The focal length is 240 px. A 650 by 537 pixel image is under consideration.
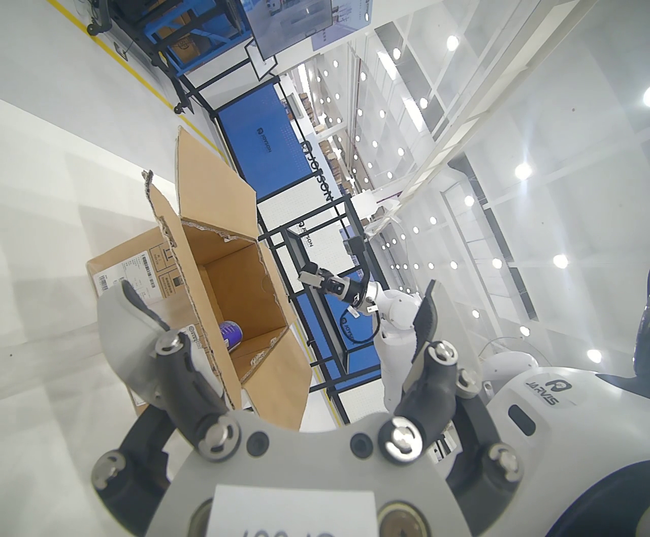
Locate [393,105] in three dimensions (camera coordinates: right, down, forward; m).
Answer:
(1.604, -3.232, 4.558)

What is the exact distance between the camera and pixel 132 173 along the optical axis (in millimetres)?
490

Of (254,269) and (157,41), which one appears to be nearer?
(254,269)

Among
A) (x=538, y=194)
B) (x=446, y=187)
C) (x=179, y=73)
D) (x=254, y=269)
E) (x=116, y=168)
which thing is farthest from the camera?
(x=446, y=187)

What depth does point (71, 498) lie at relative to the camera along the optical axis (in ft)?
0.673

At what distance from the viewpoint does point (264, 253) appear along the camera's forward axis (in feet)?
2.087

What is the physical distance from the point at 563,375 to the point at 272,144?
3.706 metres

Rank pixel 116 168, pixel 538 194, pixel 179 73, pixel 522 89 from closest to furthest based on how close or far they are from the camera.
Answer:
pixel 116 168 → pixel 179 73 → pixel 522 89 → pixel 538 194

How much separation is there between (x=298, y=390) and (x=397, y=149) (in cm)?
605.4

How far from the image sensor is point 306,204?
335.2 centimetres

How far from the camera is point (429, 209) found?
18.361 feet

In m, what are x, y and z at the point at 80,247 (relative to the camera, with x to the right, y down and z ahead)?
(-0.327, -0.036, 0.328)

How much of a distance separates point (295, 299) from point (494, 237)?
4.039 metres

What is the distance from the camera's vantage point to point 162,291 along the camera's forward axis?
0.313 m

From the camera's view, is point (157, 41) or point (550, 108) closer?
point (157, 41)

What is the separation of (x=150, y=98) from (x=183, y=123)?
45.7 cm

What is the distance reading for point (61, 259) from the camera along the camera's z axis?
0.298 m

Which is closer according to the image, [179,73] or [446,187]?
[179,73]

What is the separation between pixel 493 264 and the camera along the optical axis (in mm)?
4633

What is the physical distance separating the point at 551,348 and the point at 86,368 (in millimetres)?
6444

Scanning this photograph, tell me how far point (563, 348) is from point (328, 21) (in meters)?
6.227

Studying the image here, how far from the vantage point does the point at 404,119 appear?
15.102 feet

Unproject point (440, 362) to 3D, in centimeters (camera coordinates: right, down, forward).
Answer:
(4.2, 2.9, 7.7)
